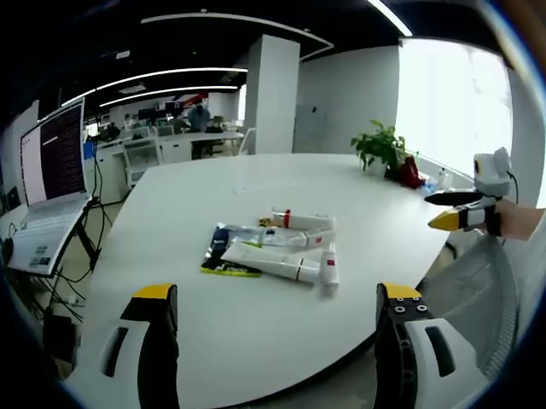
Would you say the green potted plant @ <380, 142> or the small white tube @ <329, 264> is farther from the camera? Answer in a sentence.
The green potted plant is the more distant one.

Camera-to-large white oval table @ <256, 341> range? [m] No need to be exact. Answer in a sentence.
I'd estimate 0.20 m.

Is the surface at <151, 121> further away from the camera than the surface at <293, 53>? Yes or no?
Yes

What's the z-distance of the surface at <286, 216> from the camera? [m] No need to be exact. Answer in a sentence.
I'd estimate 0.45 m.

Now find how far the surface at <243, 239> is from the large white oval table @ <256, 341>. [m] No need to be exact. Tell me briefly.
Roughly 0.24 m in a straight line.

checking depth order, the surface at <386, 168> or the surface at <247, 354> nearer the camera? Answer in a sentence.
It looks like the surface at <247, 354> is nearer.

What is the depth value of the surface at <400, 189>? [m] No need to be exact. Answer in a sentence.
I'd estimate 0.84 m.

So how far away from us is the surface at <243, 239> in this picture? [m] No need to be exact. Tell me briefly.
0.41 m or so.

